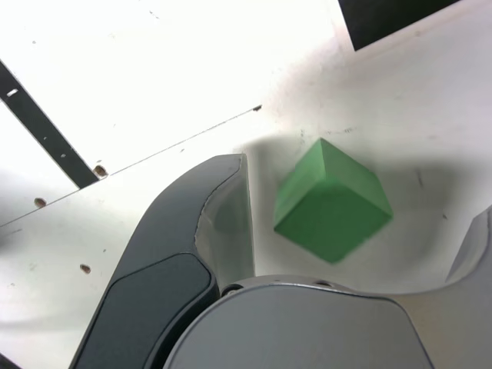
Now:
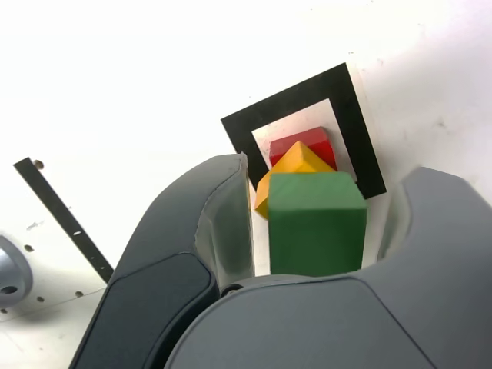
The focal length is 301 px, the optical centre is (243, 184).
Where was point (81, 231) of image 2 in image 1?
[18, 90]
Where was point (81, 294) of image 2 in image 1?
[44, 204]
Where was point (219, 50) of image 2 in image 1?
out of view
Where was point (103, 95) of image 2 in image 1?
out of view
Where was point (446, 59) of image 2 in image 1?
out of view
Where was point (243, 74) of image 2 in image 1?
out of view
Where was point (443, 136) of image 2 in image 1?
out of view
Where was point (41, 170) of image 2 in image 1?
out of view
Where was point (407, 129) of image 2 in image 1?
out of view
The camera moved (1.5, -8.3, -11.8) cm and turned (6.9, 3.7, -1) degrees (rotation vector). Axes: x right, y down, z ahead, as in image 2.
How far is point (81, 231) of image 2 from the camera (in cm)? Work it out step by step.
Same point in image 1: (18, 90)
Lens distortion: small
Corrected for the turn = (18, 90) rotated by (-6.9, -3.7, 1) degrees = (-5, 121)
Disparity in y = 121 - 231 = -110 px
Pixels from centre = 121 - 184 = -63 px
Depth = (focal length * move down - pixels from centre * move ahead) / disparity = (301 * (-8.3) - (-63) * (-11.8)) / (-110) = (-2498.3 - 743.4) / (-110) = -3241.7 / (-110) = 29.5 cm
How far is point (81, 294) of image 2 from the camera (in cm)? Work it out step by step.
Same point in image 1: (44, 204)
Lens distortion: small
Corrected for the turn = (44, 204) rotated by (-6.9, -3.7, 1) degrees = (11, 239)
Disparity in x = 11 - 81 = -70 px
Pixels from centre = 11 - 243 = -232 px
Depth = (focal length * move right - pixels from centre * move ahead) / disparity = (301 * 1.5 - (-232) * (-11.8)) / (-70) = (451.5 - 2737.6) / (-70) = -2286.1 / (-70) = 32.7 cm
